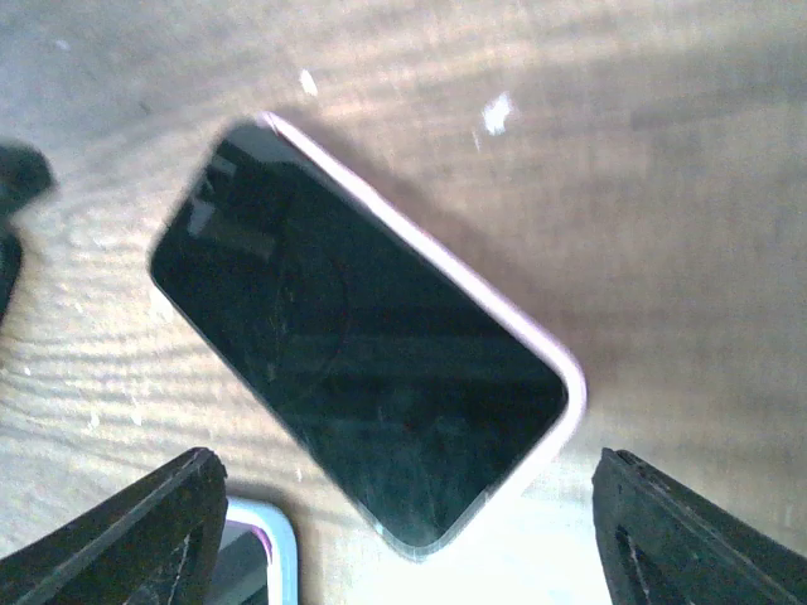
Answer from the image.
How much does the wrist need to advance for the fingertips to be even with the phone @ <424, 391> (cm)? Tell me briefly.
4.5 cm in the pointing direction.
By how much, and which way, is the phone @ <424, 391> off to the side of the gripper (cm)? Tell me briefly.
Maybe 0.4 cm to the right.
